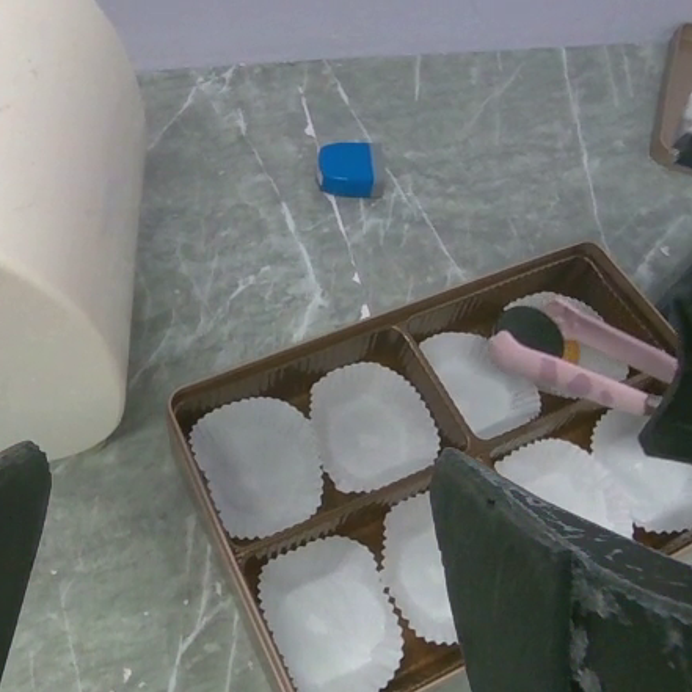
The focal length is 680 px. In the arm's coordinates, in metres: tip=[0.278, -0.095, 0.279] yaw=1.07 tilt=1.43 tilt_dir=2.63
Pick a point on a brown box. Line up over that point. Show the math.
Brown box: pixel (573, 270)
Spot straight below the gripper: (211, 651)
Offset right in the picture ≈ 0.241 m
Offset up in the picture ≈ 0.248 m
Picture right, in the arm's axes = (cos(yaw), sin(yaw)) = (cos(1.07), sin(1.07)) = (0.480, 0.877)
Picture up, in the arm's axes = (-sin(yaw), cos(yaw)) = (-0.877, 0.480)
Move = offset right × picture right + offset up × picture up = 0.241 × (0.480, 0.877) + 0.248 × (-0.877, 0.480) = (-0.102, 0.330) m
Goal = tip + move = (0.278, -0.095) + (-0.102, 0.330) = (0.176, 0.235) m
Distance to move = √((-0.102)² + 0.330²) = 0.345 m
Already lined up (within 0.02 m)? 0.345 ≥ 0.02, so no
